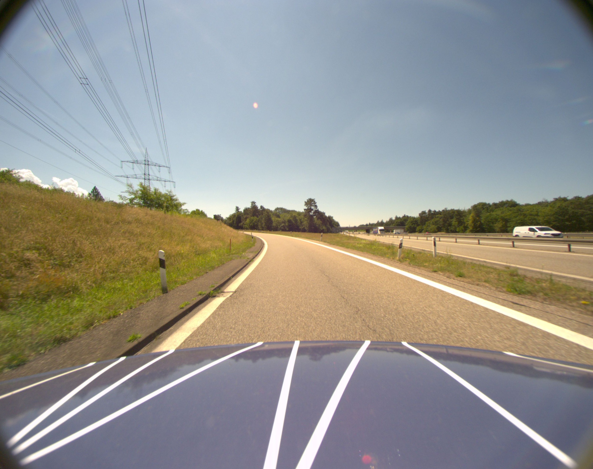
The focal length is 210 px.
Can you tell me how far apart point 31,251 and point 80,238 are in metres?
2.34

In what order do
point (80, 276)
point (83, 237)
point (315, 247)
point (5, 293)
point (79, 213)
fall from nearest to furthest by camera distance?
1. point (5, 293)
2. point (80, 276)
3. point (83, 237)
4. point (79, 213)
5. point (315, 247)

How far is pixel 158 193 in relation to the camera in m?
26.9

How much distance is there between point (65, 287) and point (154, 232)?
27.3 ft

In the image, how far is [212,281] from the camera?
7.09 metres

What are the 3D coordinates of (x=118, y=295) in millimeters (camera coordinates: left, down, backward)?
(4821, 1566, -5610)

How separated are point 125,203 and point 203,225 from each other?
11.6m

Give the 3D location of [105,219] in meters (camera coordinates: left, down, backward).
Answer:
(9.33, -0.85, -10.12)

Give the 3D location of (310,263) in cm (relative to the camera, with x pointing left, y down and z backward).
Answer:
(-64, 135, -1063)

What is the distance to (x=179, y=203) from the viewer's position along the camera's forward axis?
2810cm

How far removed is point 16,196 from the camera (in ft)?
24.8

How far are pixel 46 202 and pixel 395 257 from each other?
15.4m

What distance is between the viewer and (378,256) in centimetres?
1176

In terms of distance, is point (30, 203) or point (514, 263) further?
point (514, 263)

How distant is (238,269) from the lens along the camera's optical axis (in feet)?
29.9

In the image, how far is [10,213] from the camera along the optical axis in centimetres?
628

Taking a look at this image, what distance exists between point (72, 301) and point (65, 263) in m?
2.09

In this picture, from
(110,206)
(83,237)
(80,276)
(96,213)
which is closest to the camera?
(80,276)

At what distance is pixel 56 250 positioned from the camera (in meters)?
6.12

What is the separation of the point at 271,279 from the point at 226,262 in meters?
4.33

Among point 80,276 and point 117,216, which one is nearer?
point 80,276

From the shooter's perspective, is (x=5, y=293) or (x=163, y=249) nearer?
(x=5, y=293)

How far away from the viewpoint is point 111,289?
5244mm
